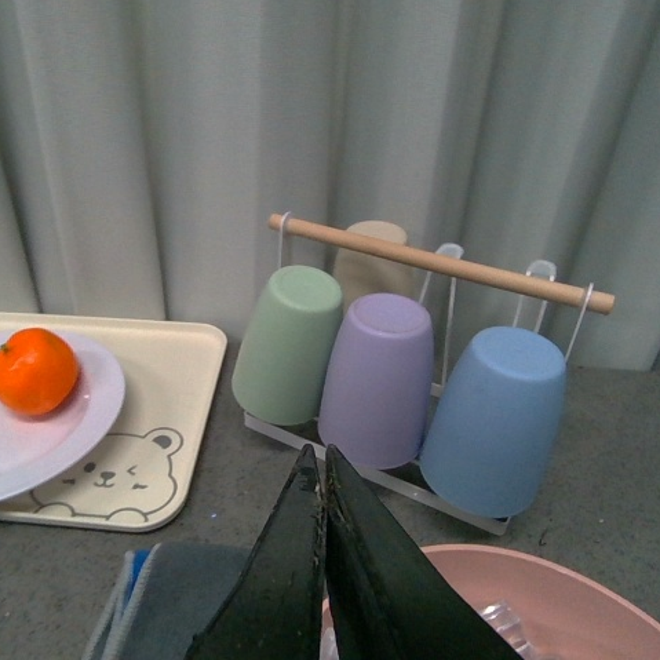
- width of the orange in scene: 7.1 centimeters
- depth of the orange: 45.7 centimeters
